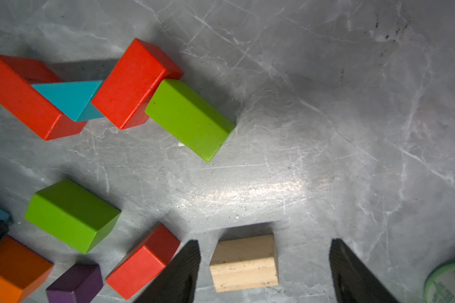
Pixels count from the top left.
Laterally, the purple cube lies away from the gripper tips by 18 cm to the left.
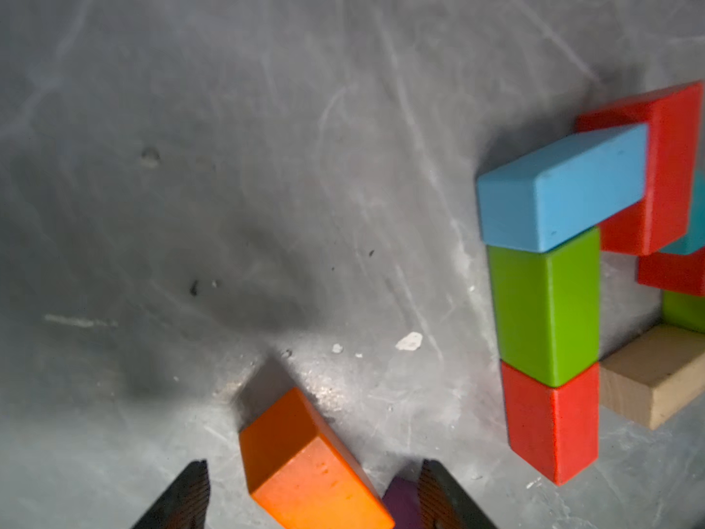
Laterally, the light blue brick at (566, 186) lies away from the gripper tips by 9 cm to the right.
